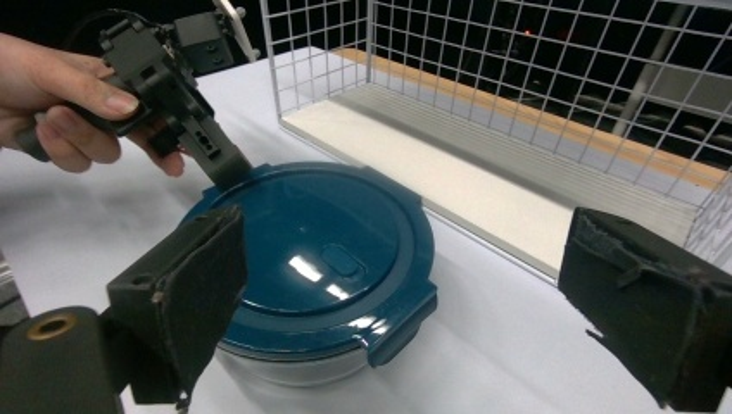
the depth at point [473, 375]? Approx. 22.2 centimetres.
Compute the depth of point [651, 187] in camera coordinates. Approx. 35.8 centimetres.
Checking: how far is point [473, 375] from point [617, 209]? Approx. 20.9 centimetres.
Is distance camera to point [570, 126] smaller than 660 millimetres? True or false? True.
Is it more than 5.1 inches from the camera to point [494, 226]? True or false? True.
